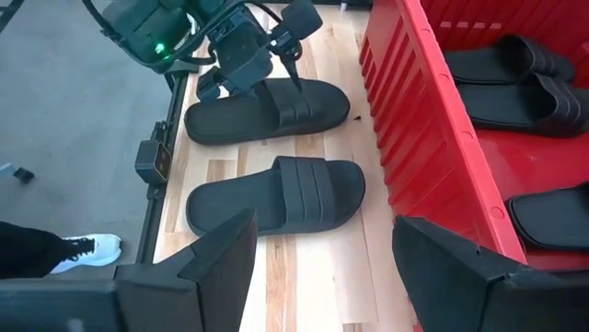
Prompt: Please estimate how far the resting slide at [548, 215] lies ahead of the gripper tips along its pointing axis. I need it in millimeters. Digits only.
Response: 249

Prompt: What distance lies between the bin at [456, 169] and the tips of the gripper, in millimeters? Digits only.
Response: 174

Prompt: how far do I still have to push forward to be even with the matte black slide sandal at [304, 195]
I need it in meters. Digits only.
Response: 0.230

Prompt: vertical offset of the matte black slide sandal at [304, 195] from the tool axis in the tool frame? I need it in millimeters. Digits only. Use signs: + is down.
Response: 102

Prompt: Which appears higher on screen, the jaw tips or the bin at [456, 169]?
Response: The bin at [456, 169]

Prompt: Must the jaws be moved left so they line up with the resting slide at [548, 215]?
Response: No

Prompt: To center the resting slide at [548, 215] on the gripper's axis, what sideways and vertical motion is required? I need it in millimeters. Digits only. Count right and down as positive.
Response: 326, 142

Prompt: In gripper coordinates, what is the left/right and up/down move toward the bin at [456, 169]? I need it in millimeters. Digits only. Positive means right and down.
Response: 118, 29

